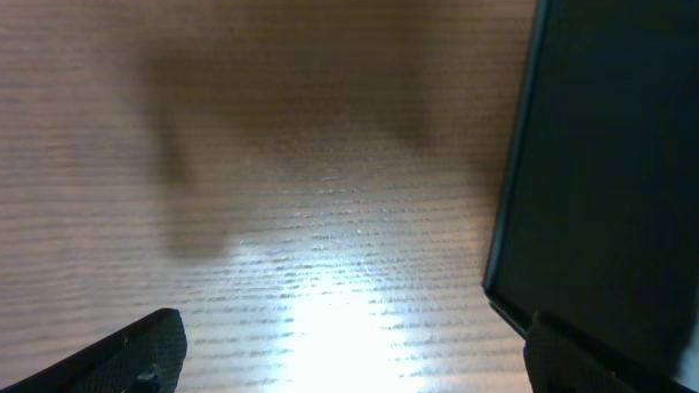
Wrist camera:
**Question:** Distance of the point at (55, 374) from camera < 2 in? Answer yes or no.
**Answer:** No.

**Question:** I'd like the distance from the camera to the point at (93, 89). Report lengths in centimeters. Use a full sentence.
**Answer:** In this image, the depth of the point at (93, 89) is roughly 12.5 cm.

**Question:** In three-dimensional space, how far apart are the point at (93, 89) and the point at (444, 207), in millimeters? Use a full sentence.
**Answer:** The point at (93, 89) and the point at (444, 207) sit about 135 mm from each other.

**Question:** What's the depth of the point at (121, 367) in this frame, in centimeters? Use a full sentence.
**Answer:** The camera is separated from the point at (121, 367) by 7.1 cm.

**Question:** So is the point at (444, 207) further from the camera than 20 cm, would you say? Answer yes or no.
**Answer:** No.

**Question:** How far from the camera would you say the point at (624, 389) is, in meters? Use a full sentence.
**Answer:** The point at (624, 389) has a depth from the camera of 0.062 m.

